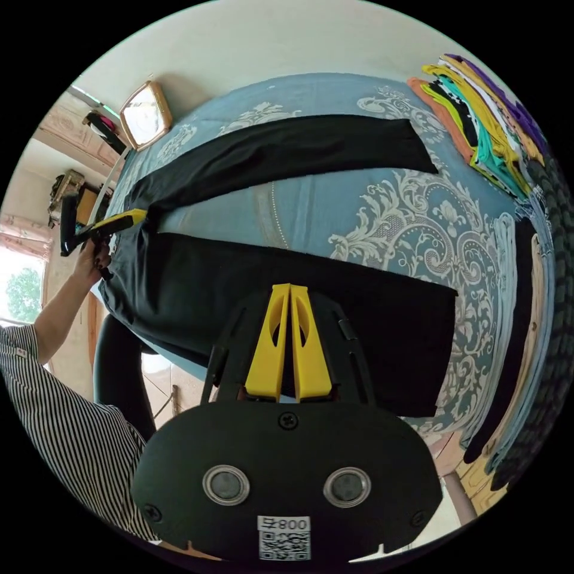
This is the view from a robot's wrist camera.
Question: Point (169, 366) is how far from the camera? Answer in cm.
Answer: 107.0

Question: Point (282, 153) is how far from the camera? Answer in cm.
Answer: 27.0

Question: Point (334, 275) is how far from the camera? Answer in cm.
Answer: 22.5

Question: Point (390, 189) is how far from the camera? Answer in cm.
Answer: 21.7

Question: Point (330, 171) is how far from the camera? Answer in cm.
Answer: 24.6

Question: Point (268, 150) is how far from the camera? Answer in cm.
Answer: 27.8

